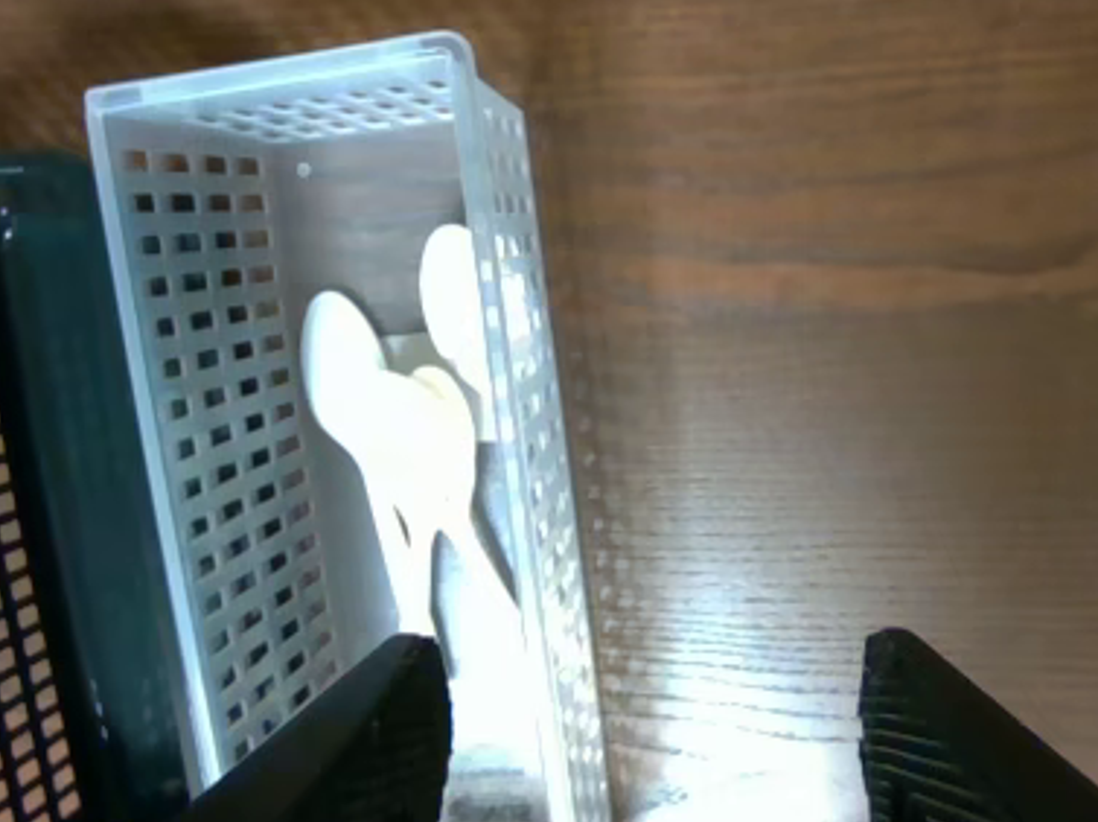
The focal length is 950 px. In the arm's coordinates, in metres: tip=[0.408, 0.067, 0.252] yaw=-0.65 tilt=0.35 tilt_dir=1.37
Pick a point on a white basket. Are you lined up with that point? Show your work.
White basket: pixel (286, 164)
Where the gripper would land: (752, 373)
Offset right in the picture ≈ -0.180 m
Offset up in the picture ≈ 0.078 m
Picture right, in the arm's axes = (cos(yaw), sin(yaw)) = (cos(-0.65), sin(-0.65)) = (0.796, -0.605)
Picture up, in the arm's axes = (-sin(yaw), cos(yaw)) = (0.605, 0.796)
Move = offset right * picture right + offset up * picture up = -0.180 * (0.796, -0.605) + 0.078 * (0.605, 0.796) = (-0.096, 0.171) m
Goal = tip + move = (0.408, 0.067) + (-0.096, 0.171) = (0.312, 0.238) m
Length of the move = sqrt((-0.096)^2 + 0.171^2) = 0.196 m
Lined up (within 0.02 m)? 0.196 >= 0.02, so no
